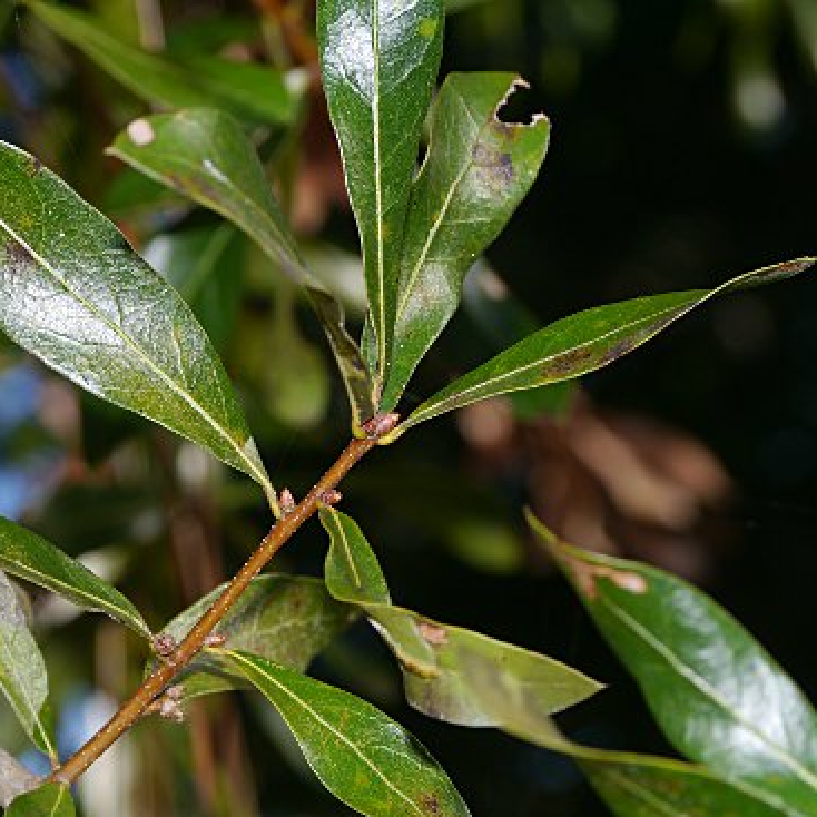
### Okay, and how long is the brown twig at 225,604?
Approximately 50mm.

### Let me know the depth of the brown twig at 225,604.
Approximately 251mm.

